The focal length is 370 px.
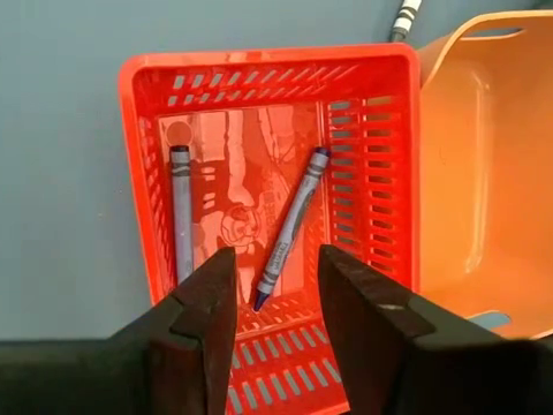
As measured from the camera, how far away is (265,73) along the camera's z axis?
13.9cm

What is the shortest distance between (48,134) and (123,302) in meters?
0.086

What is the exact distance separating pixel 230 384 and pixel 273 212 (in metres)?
0.088

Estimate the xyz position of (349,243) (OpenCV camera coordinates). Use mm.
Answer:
(39, 19, 206)

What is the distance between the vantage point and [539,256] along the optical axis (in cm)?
23.1

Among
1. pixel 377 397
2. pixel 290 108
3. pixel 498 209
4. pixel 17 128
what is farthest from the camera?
pixel 498 209

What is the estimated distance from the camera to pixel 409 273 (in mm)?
172

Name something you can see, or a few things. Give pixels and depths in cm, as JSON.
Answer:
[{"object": "orange tub", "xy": [497, 161], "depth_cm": 24.2}, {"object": "red basket", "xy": [161, 137], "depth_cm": 17.2}]

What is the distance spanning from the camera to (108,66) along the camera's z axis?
160 millimetres

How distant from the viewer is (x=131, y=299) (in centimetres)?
18.0

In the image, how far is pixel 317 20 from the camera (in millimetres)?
194

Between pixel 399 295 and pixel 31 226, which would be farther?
pixel 31 226

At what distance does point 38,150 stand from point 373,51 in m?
0.144

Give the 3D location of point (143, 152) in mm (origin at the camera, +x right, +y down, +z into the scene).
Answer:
(-45, -19, 123)

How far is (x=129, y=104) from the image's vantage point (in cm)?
11.3

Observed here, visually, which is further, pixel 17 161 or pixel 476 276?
pixel 476 276

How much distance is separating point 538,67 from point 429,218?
3.80 inches

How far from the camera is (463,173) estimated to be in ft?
0.797
